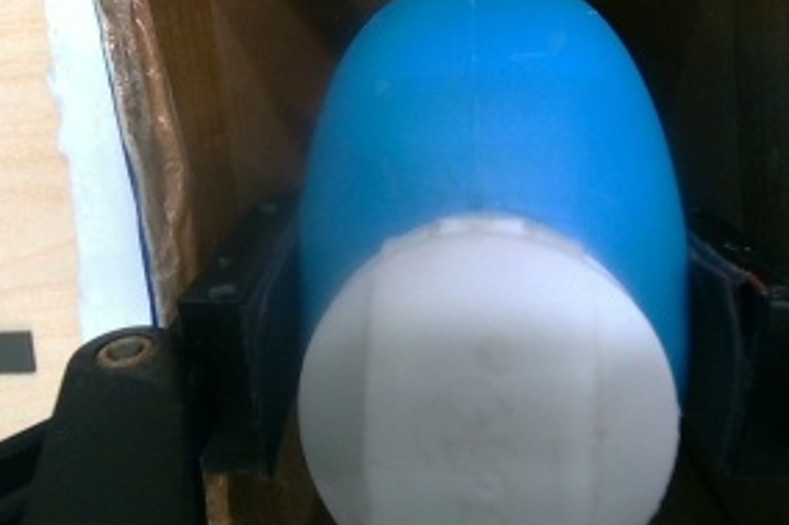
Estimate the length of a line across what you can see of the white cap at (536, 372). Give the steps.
Actual size ≈ 3.8 cm
Endpoints: (304, 372), (670, 372)
Size in pixels = 670 − 304 = 366 px
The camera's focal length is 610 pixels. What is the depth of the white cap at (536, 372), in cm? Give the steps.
Distance = focal length × actual size ÷ size in pixels = 610 × 3.8 ÷ 366 = 6.3 cm
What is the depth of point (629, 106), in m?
0.082
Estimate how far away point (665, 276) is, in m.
0.077
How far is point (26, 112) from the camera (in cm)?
28.2
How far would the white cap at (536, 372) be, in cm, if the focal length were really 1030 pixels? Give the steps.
Distance = focal length × actual size ÷ size in pixels = 1030 × 3.8 ÷ 366 = 10.7 cm
